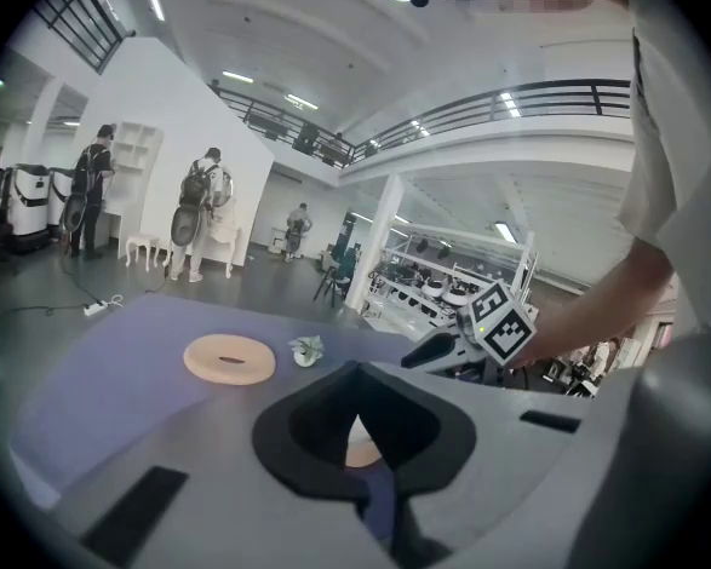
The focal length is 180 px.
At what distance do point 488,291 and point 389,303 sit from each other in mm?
2863

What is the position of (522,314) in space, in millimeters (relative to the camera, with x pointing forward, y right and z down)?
(167, 193, 37)

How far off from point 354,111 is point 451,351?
7.489m

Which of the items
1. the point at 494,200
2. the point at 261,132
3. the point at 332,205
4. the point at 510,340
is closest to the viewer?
the point at 510,340

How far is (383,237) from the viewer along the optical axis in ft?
9.316

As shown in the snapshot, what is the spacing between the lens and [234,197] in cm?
242.1

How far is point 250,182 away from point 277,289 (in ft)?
5.996

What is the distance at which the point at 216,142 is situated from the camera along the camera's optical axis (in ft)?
6.287

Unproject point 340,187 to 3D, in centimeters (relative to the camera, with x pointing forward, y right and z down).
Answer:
(479.8, -42.0, -278.9)

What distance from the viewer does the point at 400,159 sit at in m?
2.494

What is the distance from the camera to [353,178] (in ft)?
12.345

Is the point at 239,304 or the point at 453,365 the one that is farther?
the point at 239,304

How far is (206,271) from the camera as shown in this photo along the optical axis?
2.324m

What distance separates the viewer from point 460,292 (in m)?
1.794

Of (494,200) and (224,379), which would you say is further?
(494,200)

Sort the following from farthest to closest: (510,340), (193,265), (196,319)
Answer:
1. (193,265)
2. (196,319)
3. (510,340)

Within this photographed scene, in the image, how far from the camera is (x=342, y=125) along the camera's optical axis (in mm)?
5588

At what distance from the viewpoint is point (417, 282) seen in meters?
2.623

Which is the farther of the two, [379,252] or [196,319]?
[379,252]

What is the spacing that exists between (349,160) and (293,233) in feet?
8.553

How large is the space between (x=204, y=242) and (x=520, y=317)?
2.772m

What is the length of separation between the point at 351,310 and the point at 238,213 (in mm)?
2505

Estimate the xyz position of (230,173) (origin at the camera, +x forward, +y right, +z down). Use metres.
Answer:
(2.251, -1.972, -1.719)
